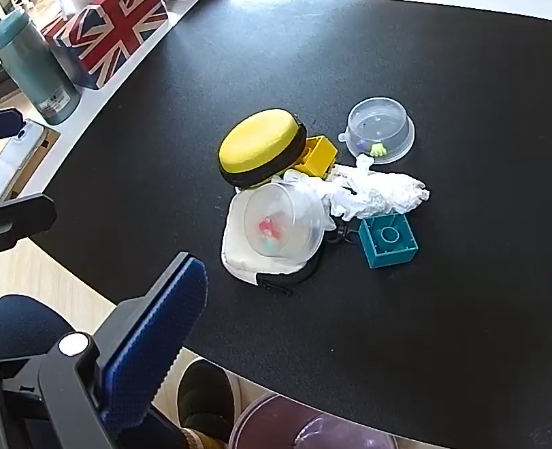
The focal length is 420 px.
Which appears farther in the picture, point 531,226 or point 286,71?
point 286,71

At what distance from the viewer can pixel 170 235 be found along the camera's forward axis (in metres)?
0.368

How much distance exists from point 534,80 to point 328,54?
0.221 metres

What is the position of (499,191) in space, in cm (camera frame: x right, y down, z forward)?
(17.1, -2.2, 29.1)

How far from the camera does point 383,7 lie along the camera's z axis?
1.450 ft

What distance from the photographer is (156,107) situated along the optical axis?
18.32 inches

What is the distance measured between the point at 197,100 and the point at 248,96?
0.064 meters

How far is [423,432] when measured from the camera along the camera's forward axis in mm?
233

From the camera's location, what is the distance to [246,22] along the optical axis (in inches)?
19.80

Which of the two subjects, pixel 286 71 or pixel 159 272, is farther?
pixel 286 71

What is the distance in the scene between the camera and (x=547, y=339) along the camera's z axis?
229 mm

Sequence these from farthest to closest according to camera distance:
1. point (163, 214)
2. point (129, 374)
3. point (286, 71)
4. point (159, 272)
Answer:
point (286, 71) > point (163, 214) > point (159, 272) > point (129, 374)

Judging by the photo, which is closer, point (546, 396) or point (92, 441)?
point (92, 441)

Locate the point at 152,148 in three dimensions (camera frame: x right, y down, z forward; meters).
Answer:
(-0.134, -0.075, 0.432)

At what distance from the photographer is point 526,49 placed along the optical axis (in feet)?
1.137

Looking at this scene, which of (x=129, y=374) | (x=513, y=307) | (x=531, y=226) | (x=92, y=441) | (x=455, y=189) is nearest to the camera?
(x=92, y=441)

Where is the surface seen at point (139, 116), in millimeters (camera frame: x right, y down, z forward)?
(-165, -117, 467)

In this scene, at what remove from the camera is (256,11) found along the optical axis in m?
0.509

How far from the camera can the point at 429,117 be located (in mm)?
344

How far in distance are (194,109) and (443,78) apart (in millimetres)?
265

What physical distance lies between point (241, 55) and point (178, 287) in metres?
0.420

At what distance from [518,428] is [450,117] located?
0.263m

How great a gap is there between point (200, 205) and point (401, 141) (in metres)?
0.185
